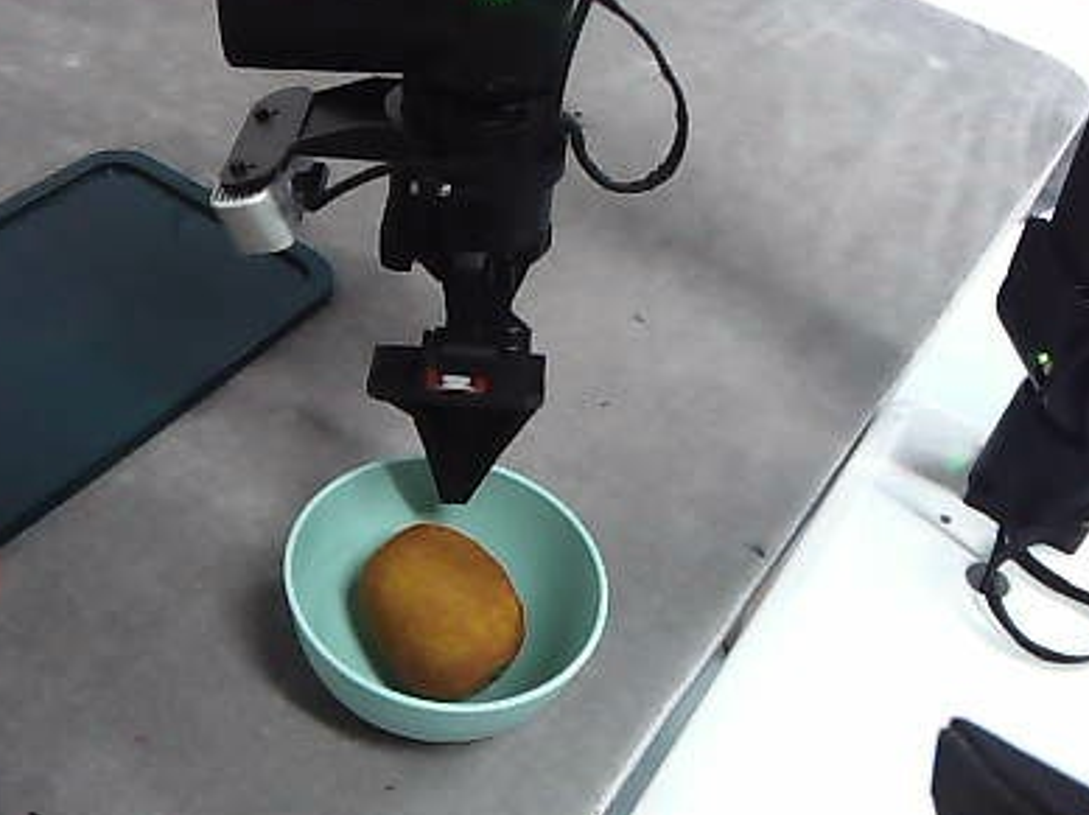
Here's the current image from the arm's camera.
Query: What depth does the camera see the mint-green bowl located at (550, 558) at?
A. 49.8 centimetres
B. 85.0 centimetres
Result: A. 49.8 centimetres
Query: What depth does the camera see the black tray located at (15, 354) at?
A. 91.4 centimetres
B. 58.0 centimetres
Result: B. 58.0 centimetres
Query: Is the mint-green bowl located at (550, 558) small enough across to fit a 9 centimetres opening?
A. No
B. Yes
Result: A. No
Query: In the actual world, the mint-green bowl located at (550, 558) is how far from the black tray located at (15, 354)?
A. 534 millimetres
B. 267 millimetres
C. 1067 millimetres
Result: B. 267 millimetres
